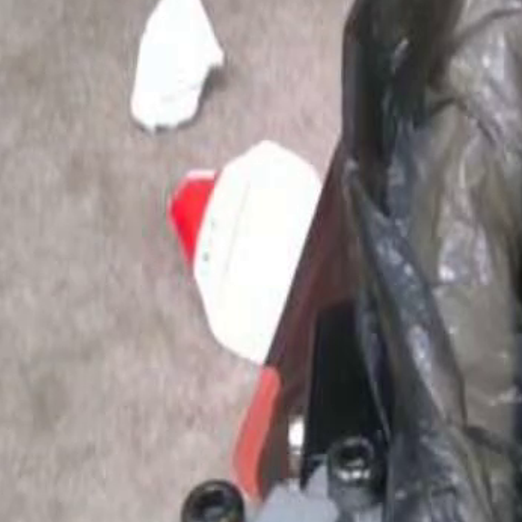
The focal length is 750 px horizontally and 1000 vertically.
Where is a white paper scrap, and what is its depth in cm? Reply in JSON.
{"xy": [177, 52], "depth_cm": 61.8}
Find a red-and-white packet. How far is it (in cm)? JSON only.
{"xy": [246, 236], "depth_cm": 49.6}
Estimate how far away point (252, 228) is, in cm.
49.7
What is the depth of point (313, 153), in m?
0.625
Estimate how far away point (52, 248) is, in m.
0.530
